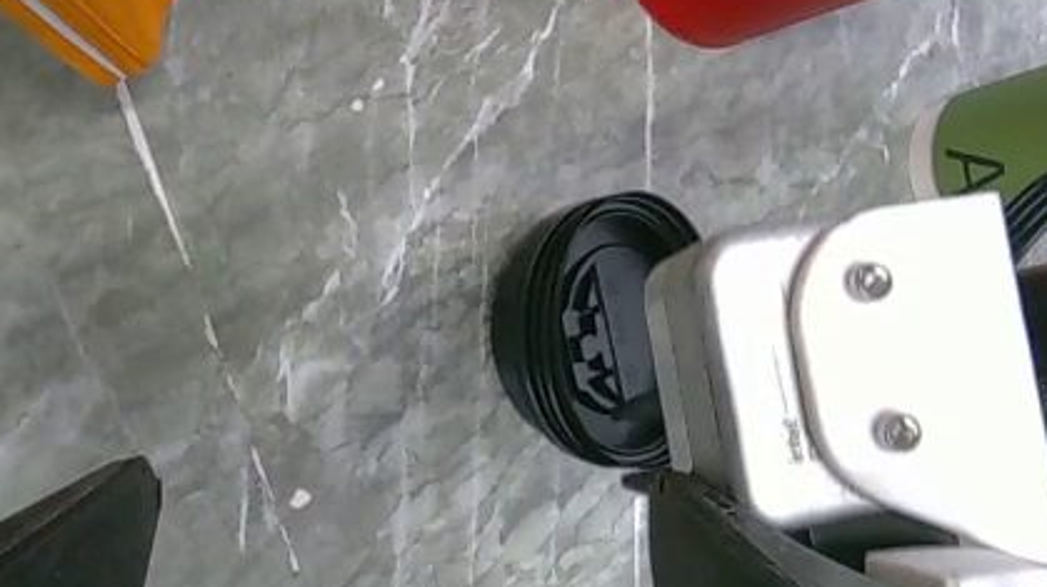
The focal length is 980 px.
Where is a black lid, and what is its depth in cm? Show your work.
Position in the image: (570, 338)
Endpoints: (569, 450), (606, 198)
Span in pixels = sqrt((606 - 569)^2 + (450 - 198)^2) = 255 px
Physical span ≈ 8.4 cm
Depth = focal length * physical span / span in pixels = 980 * 8.4 / 255 = 32.3 cm
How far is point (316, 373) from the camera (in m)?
0.30
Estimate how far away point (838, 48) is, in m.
0.43
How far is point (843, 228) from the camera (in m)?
0.13
